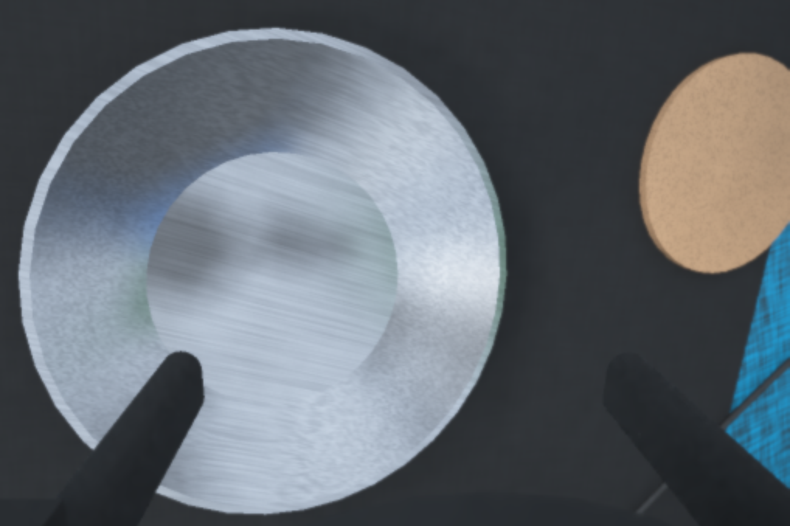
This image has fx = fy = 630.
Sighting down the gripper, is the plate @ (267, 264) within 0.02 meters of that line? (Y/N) N
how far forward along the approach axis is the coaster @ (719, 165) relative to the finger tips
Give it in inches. 6.2 inches
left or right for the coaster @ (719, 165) right
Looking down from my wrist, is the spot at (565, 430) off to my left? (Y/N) N
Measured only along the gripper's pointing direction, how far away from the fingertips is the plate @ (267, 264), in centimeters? 8.9 centimeters
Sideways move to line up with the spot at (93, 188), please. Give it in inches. left by 3.7 inches
